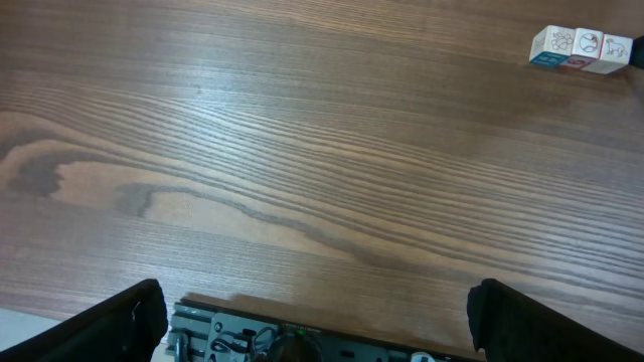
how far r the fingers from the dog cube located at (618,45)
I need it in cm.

about 45.0 centimeters

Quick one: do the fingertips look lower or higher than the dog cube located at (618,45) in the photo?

lower

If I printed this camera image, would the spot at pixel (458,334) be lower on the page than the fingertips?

yes

